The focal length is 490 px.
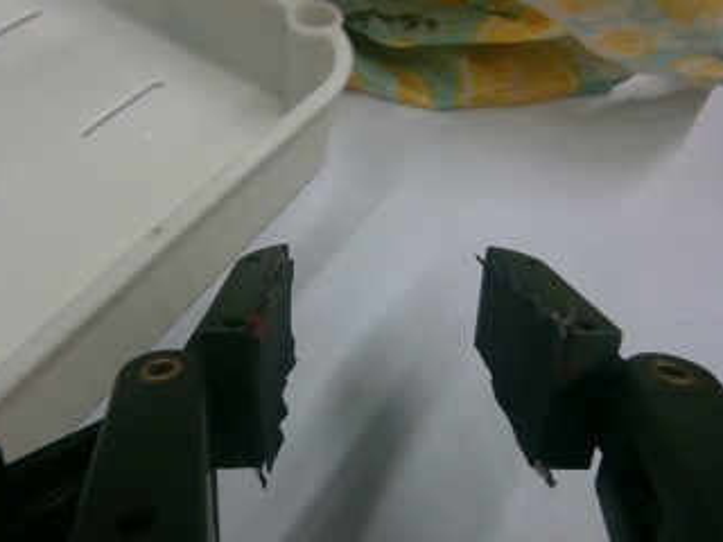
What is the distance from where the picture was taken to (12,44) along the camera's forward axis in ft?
0.575

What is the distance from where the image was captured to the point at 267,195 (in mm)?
138

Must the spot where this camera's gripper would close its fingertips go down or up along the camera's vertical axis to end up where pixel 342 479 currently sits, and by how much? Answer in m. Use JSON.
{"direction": "down", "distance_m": 0.043}

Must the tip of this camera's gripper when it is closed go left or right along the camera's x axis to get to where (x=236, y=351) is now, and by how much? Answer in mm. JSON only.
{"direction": "left", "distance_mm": 22}

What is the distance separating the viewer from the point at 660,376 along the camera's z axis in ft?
0.209

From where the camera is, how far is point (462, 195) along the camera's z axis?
0.168 metres

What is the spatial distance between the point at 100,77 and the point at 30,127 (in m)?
0.031

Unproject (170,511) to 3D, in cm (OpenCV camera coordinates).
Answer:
(-1.8, 2.3, 4.5)

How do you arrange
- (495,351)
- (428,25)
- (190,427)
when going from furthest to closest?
(428,25) > (495,351) > (190,427)

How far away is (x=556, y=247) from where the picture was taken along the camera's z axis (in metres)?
0.163

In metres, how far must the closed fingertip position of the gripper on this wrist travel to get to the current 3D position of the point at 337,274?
0.036

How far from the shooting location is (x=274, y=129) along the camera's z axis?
0.396 ft

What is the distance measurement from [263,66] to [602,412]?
0.149 metres

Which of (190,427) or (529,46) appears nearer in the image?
(190,427)

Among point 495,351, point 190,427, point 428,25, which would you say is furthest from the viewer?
point 428,25

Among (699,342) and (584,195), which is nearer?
(699,342)

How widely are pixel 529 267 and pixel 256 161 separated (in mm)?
67

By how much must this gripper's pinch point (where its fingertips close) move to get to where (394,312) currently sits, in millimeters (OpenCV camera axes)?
(5, 5, 30)

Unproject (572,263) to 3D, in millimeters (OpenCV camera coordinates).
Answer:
(68, -2, 160)

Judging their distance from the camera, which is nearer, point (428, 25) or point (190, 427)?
point (190, 427)

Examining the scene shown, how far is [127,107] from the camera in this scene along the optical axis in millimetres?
168

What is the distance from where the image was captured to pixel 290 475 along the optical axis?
0.118 metres

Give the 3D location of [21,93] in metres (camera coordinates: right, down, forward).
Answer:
(-0.118, -0.062, 0.165)

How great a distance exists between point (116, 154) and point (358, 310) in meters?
0.095

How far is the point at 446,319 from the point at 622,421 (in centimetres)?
8.0

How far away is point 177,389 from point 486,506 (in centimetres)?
9.1

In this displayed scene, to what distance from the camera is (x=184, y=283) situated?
0.123 m
